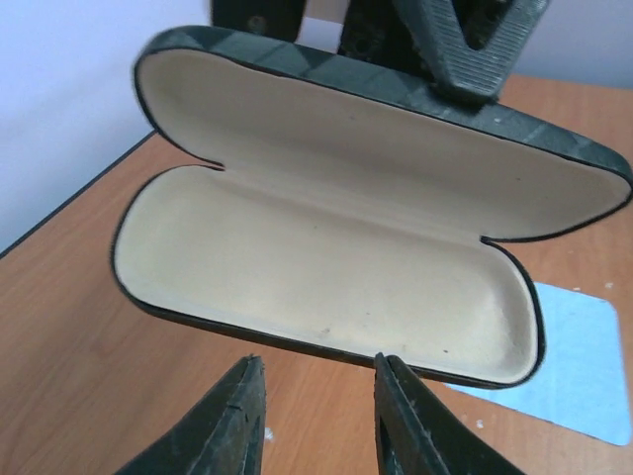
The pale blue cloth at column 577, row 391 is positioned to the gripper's right.
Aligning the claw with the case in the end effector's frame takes 1.2 cm to the right and 1.7 cm up.
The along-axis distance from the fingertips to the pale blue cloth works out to 16.2 cm.
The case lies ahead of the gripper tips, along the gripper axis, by 8.2 cm.
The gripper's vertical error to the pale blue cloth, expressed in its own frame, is 17.2 cm down.
